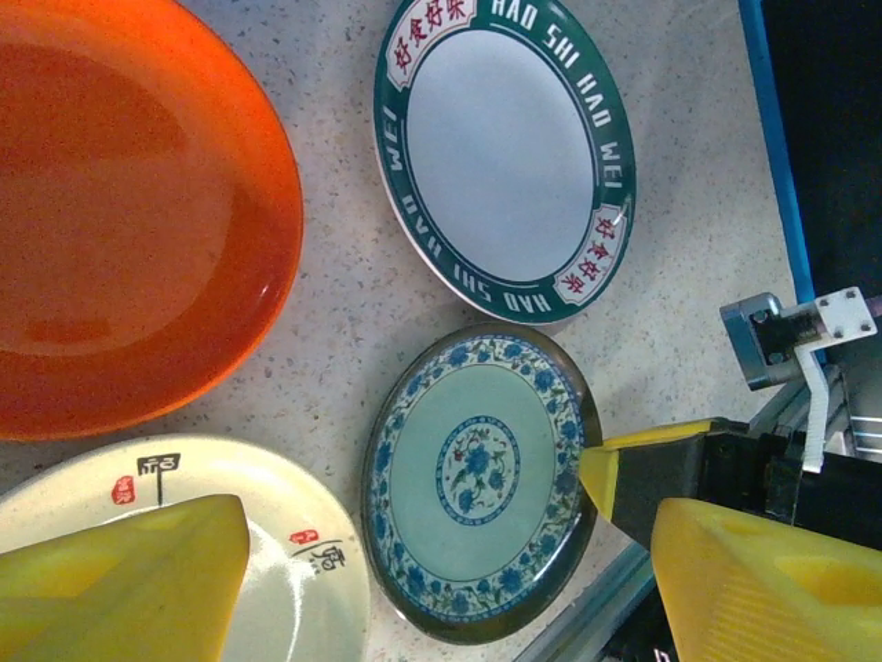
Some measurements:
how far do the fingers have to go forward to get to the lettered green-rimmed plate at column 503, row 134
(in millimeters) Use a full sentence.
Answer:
To be level with the lettered green-rimmed plate at column 503, row 134, the gripper must still advance 234 mm.
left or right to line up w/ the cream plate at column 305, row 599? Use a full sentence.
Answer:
With the gripper as reference, the cream plate at column 305, row 599 sits to the left.
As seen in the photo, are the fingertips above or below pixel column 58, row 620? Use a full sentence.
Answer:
In the photo, the fingertips are above pixel column 58, row 620.
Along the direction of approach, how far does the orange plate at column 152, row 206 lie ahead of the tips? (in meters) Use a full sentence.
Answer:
The along-axis distance from the fingertips to the orange plate at column 152, row 206 works out to 0.118 m.
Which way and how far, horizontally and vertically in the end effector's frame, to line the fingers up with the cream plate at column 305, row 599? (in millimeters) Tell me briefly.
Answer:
The gripper should go 58 mm left and 124 mm down.
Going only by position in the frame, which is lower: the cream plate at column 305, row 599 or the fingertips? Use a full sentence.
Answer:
In the frame, the cream plate at column 305, row 599 appears lower than the fingertips.
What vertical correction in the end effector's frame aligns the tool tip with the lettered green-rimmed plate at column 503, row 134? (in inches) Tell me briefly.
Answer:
It's 1.4 in up.
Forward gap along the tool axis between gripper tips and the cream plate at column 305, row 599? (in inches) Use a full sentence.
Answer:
Depth-wise, along the approach, the cream plate at column 305, row 599 lies in front of the fingers by 3.0 in.
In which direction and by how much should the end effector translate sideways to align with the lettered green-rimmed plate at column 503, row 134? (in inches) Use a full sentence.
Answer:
I need to move sideways to line up with the lettered green-rimmed plate at column 503, row 134, and the move is 1.1 in right.
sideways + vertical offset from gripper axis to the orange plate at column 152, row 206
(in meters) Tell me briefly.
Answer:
You'd move 0.105 m left and 0.026 m up.
